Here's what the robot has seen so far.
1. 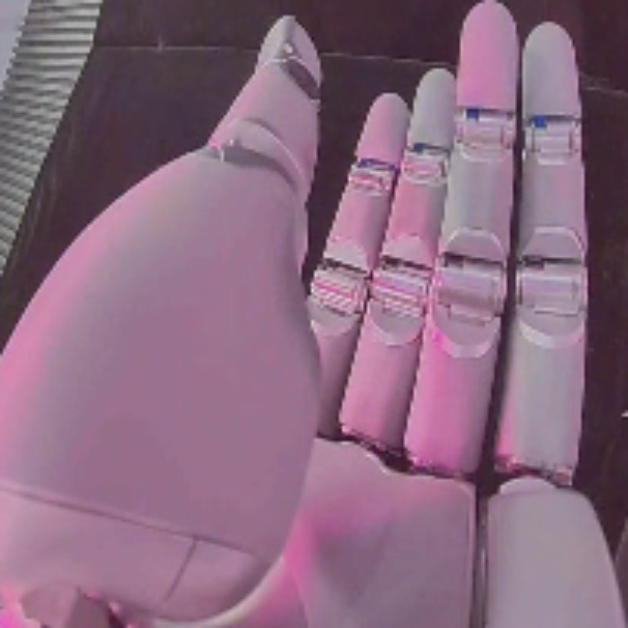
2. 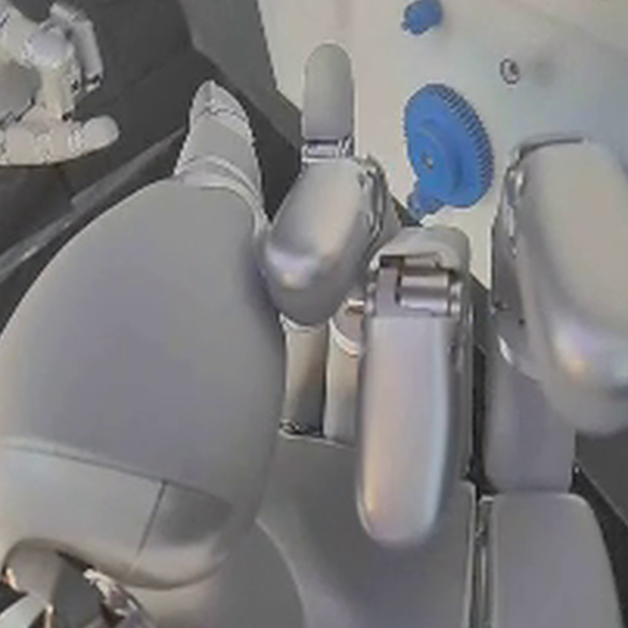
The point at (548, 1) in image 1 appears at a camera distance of 57.5 cm.
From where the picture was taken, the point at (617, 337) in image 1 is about 56.6 cm away.
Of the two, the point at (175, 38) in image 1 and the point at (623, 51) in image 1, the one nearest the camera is the point at (623, 51) in image 1.
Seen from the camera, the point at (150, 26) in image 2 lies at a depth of 106.7 cm.
